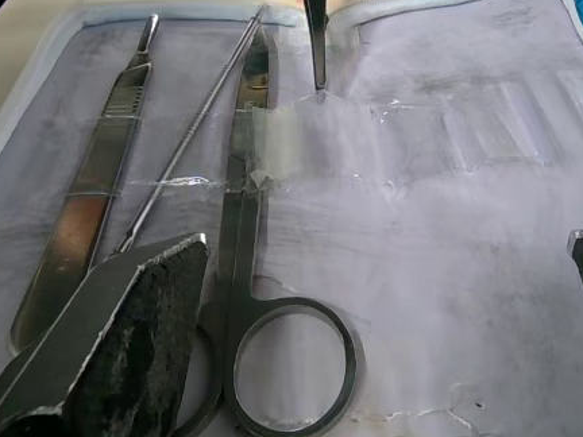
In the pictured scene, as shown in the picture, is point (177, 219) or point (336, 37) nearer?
point (177, 219)

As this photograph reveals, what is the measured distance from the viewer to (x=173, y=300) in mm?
80

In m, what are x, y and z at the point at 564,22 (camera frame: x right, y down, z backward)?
(0.088, -0.063, -0.162)

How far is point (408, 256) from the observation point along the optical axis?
0.108m

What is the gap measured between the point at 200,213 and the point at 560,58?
11.3cm

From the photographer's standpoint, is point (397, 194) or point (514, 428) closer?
point (514, 428)

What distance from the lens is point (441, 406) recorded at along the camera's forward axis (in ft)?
0.288

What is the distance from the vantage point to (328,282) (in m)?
0.108

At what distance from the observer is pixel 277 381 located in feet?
0.314

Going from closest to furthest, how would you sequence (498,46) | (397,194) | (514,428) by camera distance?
(514,428)
(397,194)
(498,46)

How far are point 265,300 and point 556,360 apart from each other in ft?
0.182

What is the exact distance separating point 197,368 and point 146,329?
0.098 ft

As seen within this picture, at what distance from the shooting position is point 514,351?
9.3 centimetres

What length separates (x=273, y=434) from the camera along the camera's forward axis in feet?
0.285

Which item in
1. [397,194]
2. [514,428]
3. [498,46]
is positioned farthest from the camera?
[498,46]

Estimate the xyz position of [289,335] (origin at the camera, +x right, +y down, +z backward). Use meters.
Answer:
(0.000, 0.022, -0.102)

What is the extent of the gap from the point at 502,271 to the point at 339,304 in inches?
1.33

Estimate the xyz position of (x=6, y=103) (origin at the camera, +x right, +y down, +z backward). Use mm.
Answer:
(-80, -33, -155)

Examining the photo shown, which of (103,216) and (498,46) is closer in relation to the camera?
(103,216)

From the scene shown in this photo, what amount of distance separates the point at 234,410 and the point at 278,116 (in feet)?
0.255

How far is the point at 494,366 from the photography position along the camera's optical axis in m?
0.092

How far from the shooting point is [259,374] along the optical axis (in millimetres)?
97
